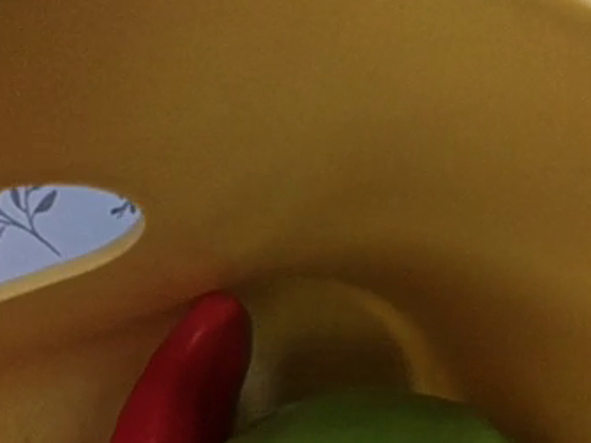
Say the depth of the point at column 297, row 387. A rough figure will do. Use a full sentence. Measured from the camera, the point at column 297, row 387 is 14 centimetres away.
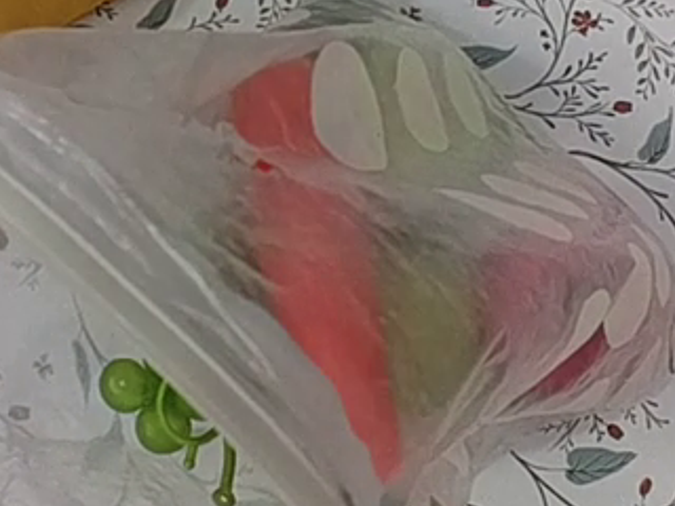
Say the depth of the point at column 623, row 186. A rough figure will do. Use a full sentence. Measured from the camera, the point at column 623, row 186 is 31 centimetres away.
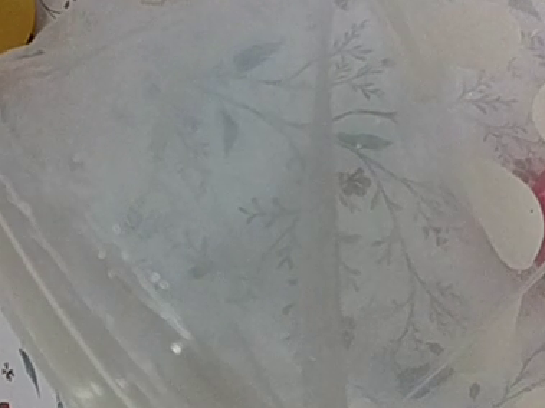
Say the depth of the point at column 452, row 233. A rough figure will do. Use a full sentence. Measured from the camera, the point at column 452, row 233 is 23 centimetres away.
